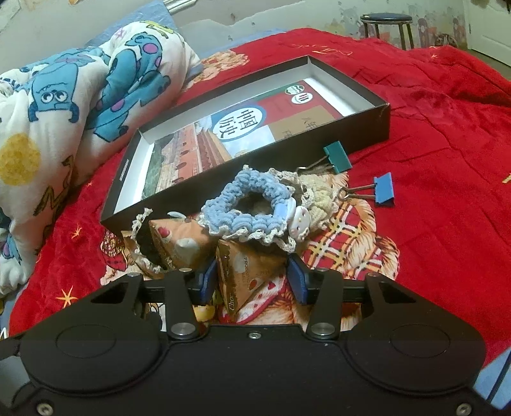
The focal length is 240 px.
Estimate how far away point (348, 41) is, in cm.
47.4
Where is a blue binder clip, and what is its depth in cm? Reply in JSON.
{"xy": [383, 189], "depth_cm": 16.4}
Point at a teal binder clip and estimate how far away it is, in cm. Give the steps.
Position in the image: (336, 157)
Edges: (306, 172), (346, 153)
Apparent span = sqrt((346 - 306)^2 + (172 - 153)^2) = 44 px
Real span ≈ 4.0 cm
Depth = focal length * real span / apparent span = 240 * 4.0 / 44 = 21.8 cm
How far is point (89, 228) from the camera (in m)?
0.288
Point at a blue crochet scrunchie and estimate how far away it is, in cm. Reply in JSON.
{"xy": [253, 204], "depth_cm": 15.9}
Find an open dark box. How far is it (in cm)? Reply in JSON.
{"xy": [367, 124], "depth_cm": 19.3}
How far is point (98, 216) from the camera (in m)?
0.304
